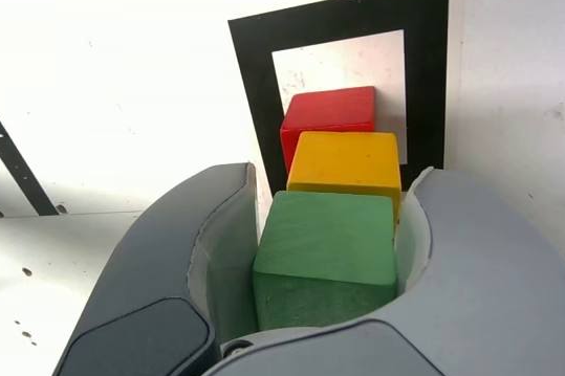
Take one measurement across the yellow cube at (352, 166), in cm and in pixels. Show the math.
Actual size ≈ 4.2 cm
Edges: (294, 151), (400, 180)
Apparent size = √((400 - 294)² + (180 - 151)²) = 110 px
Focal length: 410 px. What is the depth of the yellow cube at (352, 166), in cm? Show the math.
Depth = focal length · actual size / apparent size = 410 · 4.2 / 110 = 15.7 cm
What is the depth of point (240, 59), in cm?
20.7
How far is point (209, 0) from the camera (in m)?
0.193
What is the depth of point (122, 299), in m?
0.077
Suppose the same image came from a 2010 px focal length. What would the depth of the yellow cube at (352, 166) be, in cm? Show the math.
Depth = focal length · actual size / apparent size = 2010 · 4.2 / 110 = 76.7 cm
